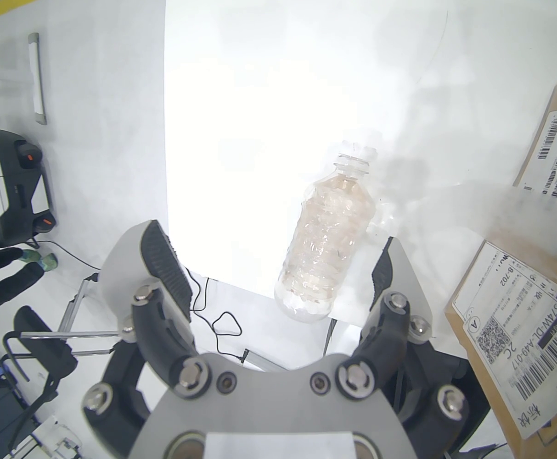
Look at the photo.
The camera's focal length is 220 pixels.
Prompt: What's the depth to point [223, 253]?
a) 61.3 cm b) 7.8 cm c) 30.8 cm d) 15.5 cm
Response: c

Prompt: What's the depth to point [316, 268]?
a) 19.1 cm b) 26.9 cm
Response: b

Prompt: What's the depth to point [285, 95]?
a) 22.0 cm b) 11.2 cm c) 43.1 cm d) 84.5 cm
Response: a

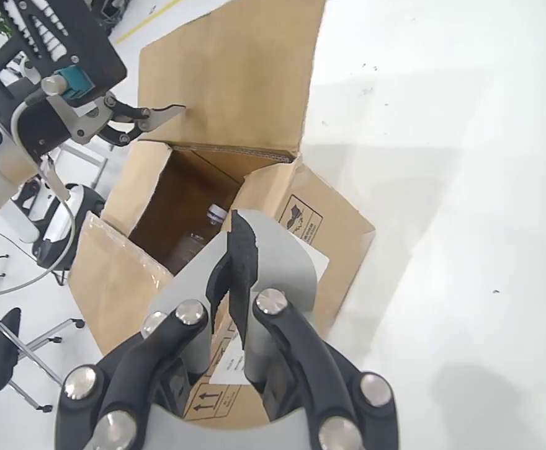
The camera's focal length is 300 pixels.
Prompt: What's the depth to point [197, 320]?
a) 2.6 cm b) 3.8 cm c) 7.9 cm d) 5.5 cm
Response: c

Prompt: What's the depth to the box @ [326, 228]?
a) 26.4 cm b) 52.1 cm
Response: a

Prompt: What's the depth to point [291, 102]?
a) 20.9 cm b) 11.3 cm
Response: a

